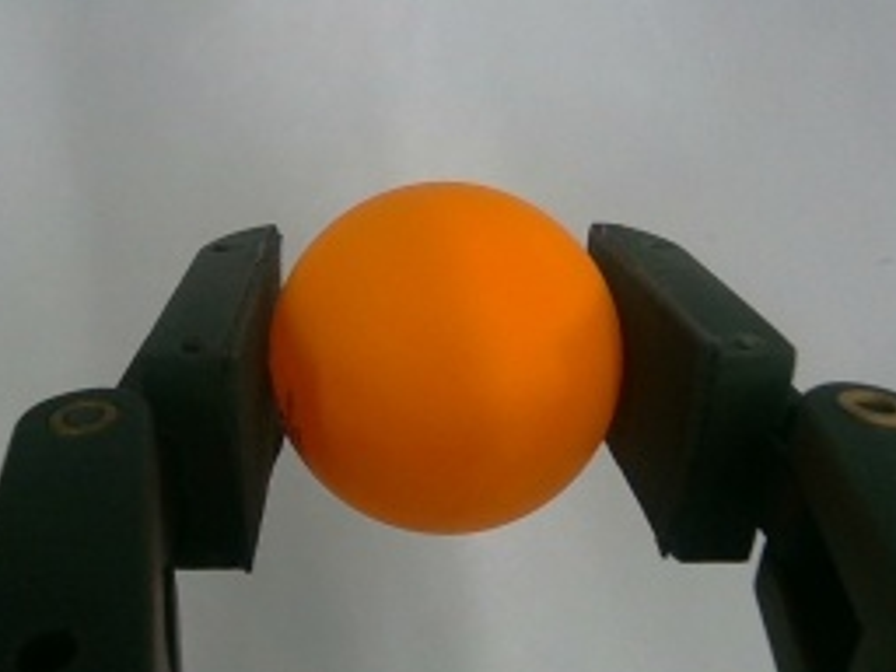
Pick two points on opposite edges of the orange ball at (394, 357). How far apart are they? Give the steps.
True span ≈ 4.0 cm
Edge pixels: (271, 357), (621, 357)
Span in pixels = 621 - 271 = 350 px
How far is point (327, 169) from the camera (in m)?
0.194
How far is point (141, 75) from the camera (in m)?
0.195
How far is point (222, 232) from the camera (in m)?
0.193
